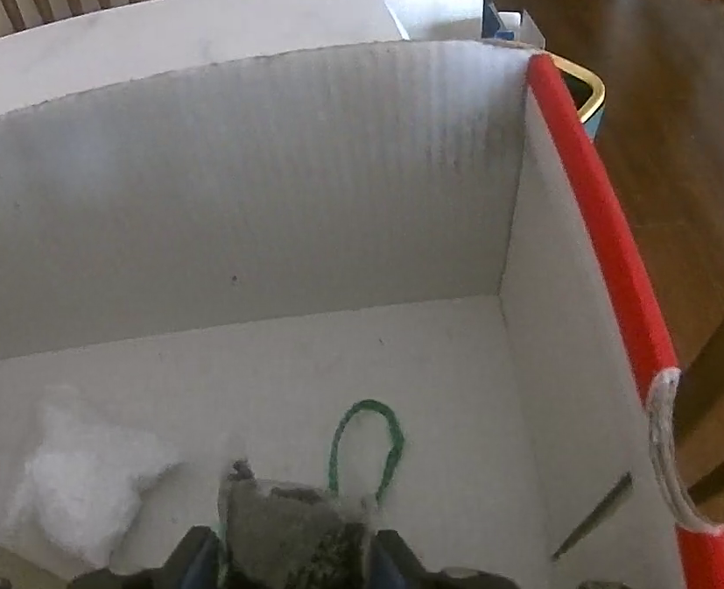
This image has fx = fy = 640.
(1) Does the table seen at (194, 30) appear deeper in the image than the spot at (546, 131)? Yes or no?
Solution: Yes
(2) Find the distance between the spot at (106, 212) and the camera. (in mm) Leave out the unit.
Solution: 186
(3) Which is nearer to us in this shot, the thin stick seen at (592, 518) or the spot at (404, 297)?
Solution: thin stick seen at (592, 518)
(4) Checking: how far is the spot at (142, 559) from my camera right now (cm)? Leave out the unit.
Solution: 18.7
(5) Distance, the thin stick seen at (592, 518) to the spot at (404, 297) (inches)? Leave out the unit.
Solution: 4.4
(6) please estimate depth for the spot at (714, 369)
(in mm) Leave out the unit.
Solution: 398
